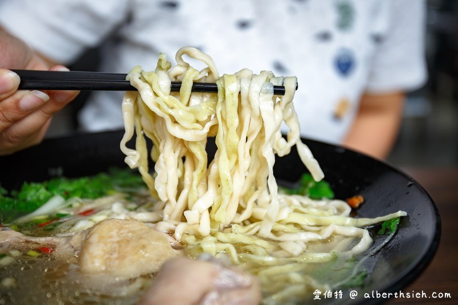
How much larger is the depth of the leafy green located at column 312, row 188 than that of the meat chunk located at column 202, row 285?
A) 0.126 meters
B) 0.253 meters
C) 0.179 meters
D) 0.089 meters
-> A
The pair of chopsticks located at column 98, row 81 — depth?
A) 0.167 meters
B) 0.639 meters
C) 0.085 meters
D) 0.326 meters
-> D
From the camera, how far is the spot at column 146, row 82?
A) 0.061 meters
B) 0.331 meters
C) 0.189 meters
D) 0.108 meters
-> B
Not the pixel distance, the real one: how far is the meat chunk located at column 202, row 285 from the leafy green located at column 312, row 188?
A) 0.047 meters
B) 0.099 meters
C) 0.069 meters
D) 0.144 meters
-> D
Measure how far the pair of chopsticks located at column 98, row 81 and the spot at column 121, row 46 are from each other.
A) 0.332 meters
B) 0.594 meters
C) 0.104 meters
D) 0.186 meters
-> D
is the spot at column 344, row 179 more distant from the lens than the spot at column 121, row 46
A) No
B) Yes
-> A
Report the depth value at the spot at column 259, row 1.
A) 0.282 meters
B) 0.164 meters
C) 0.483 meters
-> C
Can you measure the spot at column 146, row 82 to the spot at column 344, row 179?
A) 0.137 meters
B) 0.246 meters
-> A
